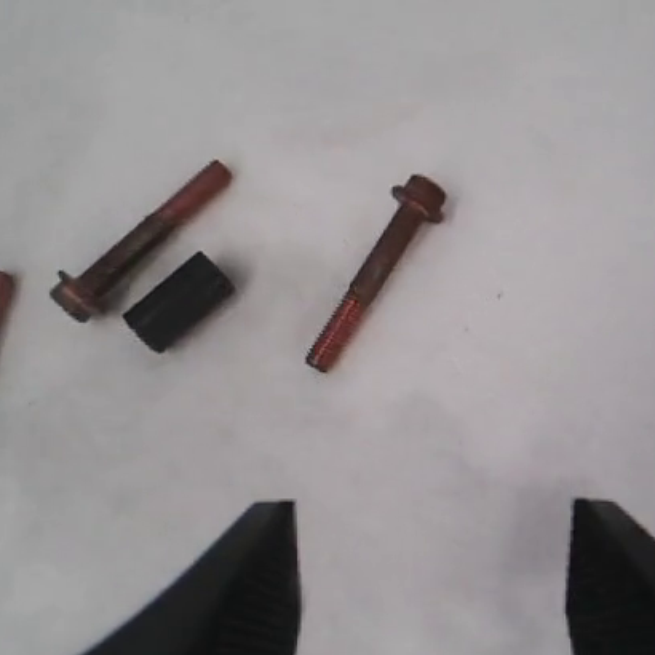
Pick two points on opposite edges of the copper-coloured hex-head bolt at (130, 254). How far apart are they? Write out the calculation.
True span ≈ 6.9 cm
Edges: (60, 306), (228, 184)
Span in the image = √((228 − 60)² + (306 − 184)²) = 208 px
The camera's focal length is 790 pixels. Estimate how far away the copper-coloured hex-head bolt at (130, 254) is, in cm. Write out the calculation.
Depth = focal length × true span / span in the image = 790 × 6.9 / 208 = 26.2 cm
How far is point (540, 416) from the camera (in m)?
0.24
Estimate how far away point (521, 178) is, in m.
0.27
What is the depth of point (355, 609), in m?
0.23
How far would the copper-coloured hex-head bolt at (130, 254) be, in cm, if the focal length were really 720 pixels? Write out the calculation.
Depth = focal length × true span / span in the image = 720 × 6.9 / 208 = 23.9 cm
